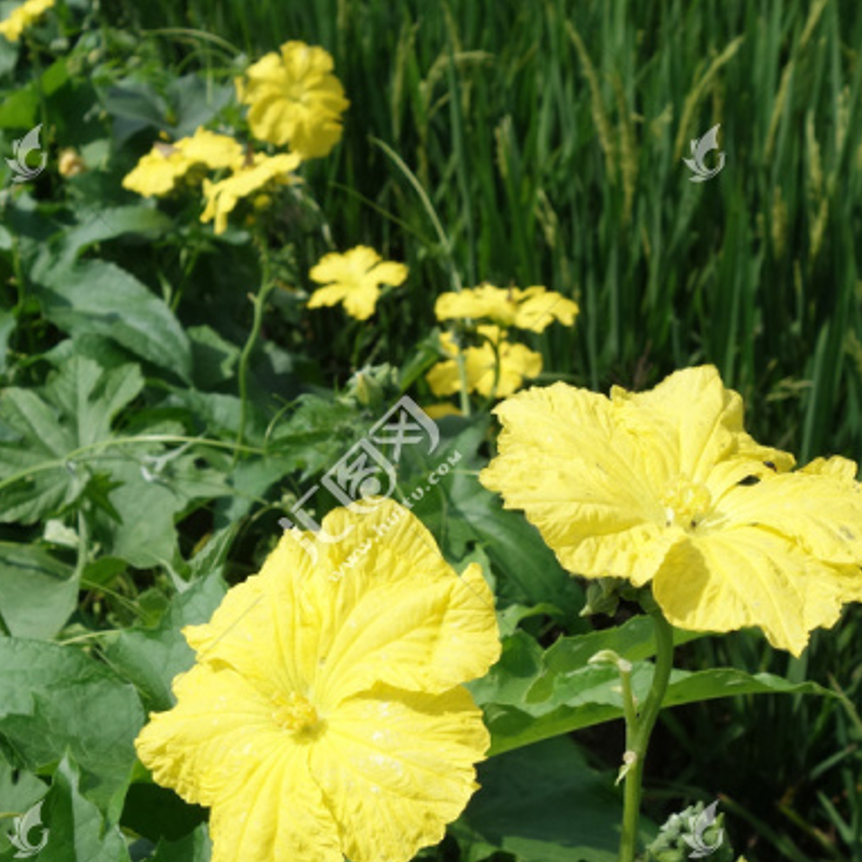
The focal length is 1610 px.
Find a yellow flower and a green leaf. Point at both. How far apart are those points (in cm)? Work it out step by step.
Yellow flower: pixel (698, 507), depth ≈ 36.7 cm
Green leaf: pixel (595, 692), depth ≈ 38.9 cm
Gap in the image plane ≈ 4.9 cm
Depth gap = 38.9 - 36.7 = 2.2 cm
Straight-line distance = √(gap in the image plane² + depth gap²) = √(4.9² + 2.2²) = 5.4 cm
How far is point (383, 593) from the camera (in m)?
0.374
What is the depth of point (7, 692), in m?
0.422
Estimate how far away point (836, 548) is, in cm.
35.2
